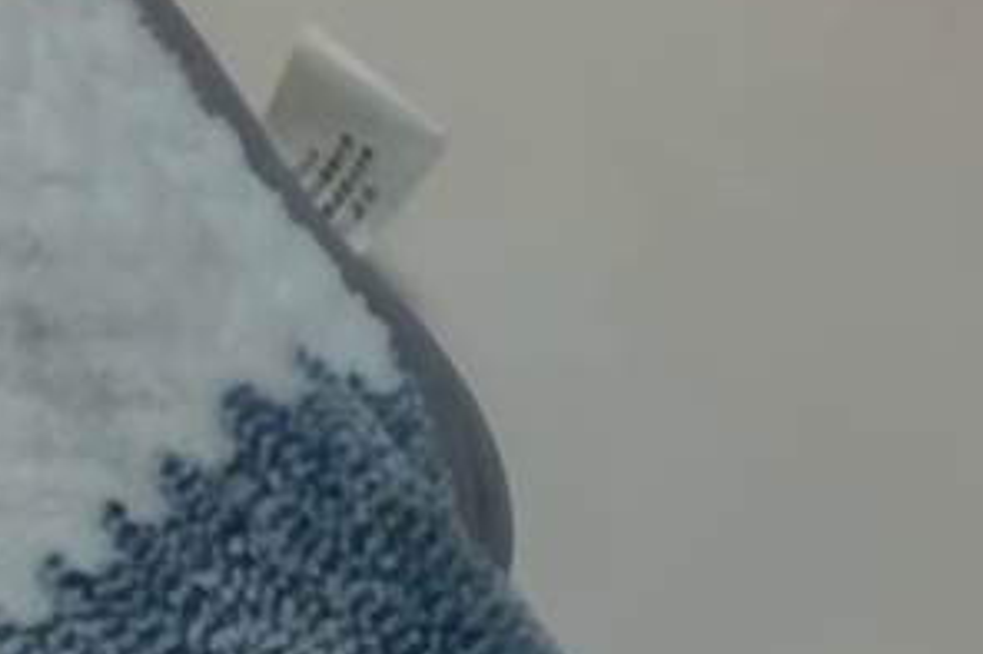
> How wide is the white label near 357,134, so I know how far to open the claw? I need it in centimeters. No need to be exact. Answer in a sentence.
Side to side, the width of the white label near 357,134 is about 2 cm.
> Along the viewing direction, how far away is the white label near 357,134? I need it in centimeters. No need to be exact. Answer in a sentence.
From where the picture was taken, the white label near 357,134 is about 23 cm away.
